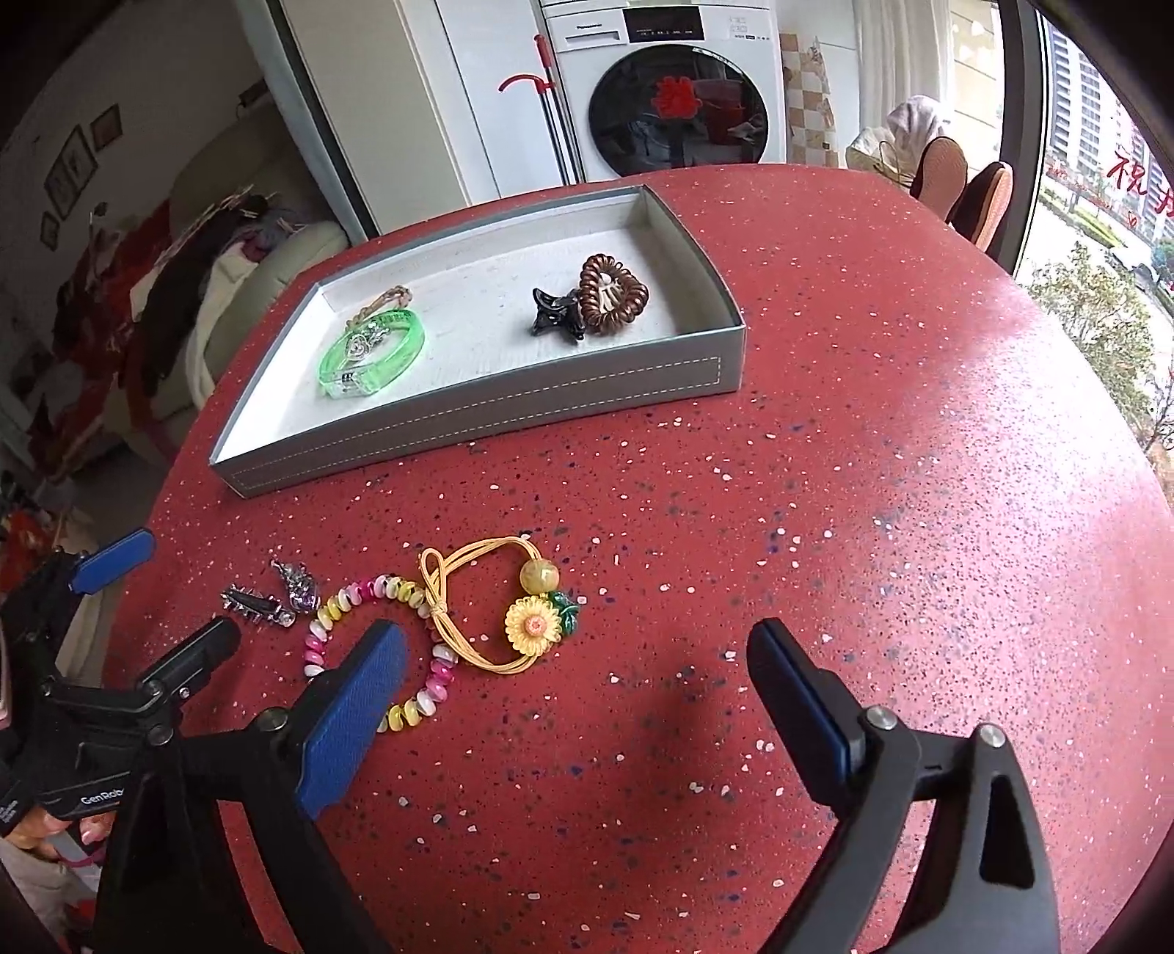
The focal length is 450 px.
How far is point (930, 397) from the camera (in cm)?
16.7
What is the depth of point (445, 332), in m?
0.261
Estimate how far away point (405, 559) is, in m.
0.178
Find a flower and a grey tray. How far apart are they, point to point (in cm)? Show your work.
Flower: at (532, 621), depth: about 14.0 cm
Grey tray: at (352, 432), depth: about 19.0 cm
Offset in the image plane: about 11.4 cm
Depth offset = 19.0 - 14.0 = 5.0 cm
Distance = sqrt(offset in the image plane^2 + depth offset^2) = sqrt(11.4^2 + 5.0^2) = 12.4 cm
